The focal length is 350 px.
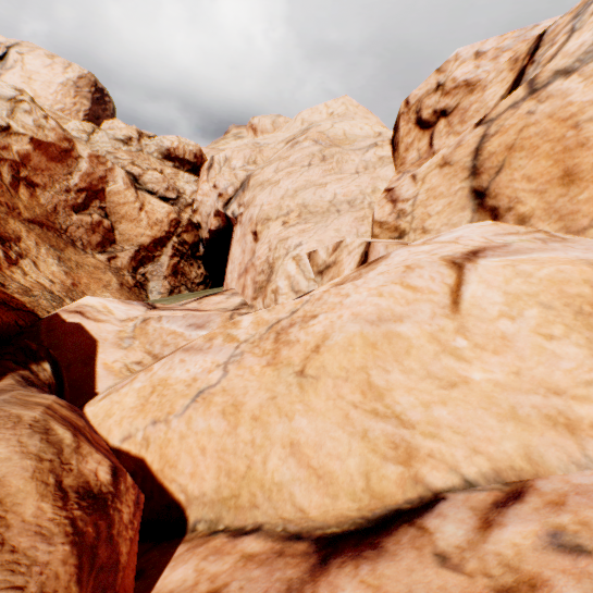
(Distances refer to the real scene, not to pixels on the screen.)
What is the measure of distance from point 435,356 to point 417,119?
494 inches

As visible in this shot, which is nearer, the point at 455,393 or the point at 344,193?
the point at 455,393

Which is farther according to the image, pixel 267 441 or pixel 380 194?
pixel 380 194

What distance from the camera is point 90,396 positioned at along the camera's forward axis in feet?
27.8

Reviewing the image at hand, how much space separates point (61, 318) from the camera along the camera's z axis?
454 inches

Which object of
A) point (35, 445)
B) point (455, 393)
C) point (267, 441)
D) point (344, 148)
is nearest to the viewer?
point (35, 445)

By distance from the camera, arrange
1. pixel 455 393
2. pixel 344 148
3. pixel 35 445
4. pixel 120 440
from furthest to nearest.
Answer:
pixel 344 148, pixel 120 440, pixel 455 393, pixel 35 445

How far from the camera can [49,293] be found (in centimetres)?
1458

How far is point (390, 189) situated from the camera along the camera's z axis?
12.6 metres

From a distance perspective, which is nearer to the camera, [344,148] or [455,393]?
[455,393]

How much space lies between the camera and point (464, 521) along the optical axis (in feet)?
9.95

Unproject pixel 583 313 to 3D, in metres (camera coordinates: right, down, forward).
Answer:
(4.12, 0.25, 4.80)

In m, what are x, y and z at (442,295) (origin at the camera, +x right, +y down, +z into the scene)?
(2.44, -0.01, 5.71)

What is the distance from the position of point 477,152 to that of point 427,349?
6644mm

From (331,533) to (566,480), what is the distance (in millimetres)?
2381

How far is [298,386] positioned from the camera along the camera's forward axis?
545 centimetres

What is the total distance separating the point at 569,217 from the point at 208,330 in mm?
9157

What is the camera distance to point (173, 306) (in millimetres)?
14710

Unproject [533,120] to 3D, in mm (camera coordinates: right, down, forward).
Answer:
(5577, -4127, 8083)

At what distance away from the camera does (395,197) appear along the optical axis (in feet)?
37.6

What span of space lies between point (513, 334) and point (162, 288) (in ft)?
66.2

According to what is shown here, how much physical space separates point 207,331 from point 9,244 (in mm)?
9571

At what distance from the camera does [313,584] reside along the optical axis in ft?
9.59
